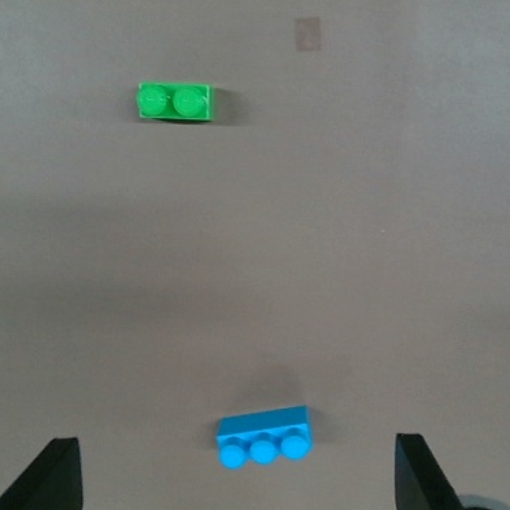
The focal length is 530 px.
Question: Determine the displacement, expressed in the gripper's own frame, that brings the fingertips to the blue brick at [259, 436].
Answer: 0.5 cm left / 16.8 cm down / 36.7 cm forward

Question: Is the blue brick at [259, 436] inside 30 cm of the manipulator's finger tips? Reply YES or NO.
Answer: NO

